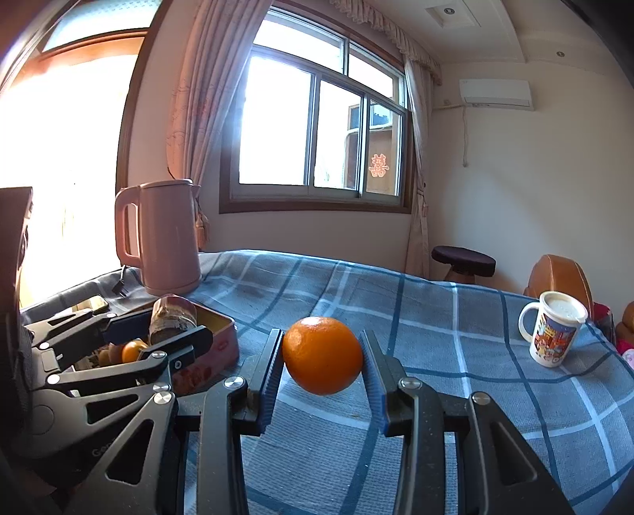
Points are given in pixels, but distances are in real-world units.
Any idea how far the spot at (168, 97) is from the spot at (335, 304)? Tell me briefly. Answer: I'd say 120.1 cm.
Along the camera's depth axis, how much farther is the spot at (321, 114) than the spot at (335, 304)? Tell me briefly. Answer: I'd say 104.4 cm.
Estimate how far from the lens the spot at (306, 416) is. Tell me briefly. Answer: 19.9 cm or so.
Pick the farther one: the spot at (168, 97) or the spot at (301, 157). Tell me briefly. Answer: The spot at (301, 157) is further away.
